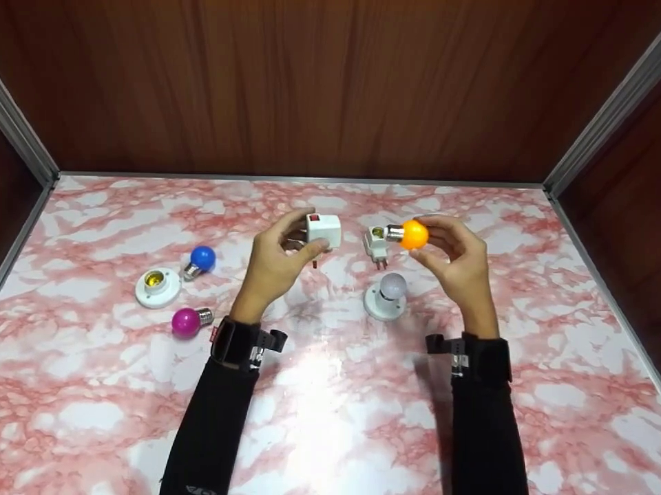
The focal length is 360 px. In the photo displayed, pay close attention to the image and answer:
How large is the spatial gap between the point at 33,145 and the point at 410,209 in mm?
794

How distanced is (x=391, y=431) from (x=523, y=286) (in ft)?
1.288

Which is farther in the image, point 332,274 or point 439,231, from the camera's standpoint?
point 332,274

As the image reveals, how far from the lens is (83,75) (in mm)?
644

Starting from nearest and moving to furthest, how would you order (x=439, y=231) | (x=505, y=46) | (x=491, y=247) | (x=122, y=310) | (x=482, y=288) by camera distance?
1. (x=482, y=288)
2. (x=439, y=231)
3. (x=122, y=310)
4. (x=505, y=46)
5. (x=491, y=247)

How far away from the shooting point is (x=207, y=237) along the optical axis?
707 millimetres

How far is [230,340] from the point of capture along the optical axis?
1.411ft

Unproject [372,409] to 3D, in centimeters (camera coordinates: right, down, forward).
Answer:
(6.3, 24.5, 54.7)

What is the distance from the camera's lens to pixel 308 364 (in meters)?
0.577

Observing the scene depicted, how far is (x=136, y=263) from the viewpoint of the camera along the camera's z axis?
65.4cm

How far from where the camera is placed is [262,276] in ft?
1.492

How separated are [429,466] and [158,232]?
615mm

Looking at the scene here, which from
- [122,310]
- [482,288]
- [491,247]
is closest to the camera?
[482,288]

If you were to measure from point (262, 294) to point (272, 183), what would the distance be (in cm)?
41.9

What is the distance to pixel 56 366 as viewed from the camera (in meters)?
0.533

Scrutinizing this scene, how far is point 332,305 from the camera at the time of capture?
2.120 feet

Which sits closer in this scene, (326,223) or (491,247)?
(326,223)

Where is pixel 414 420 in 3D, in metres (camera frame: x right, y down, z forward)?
(0.125, 0.259, 0.545)

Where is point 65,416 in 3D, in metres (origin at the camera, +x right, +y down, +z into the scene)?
(-0.373, 0.237, 0.497)

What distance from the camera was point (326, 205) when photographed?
0.785m

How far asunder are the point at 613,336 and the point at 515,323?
0.181 metres

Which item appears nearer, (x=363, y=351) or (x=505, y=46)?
(x=363, y=351)

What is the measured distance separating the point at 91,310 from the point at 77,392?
5.29 inches
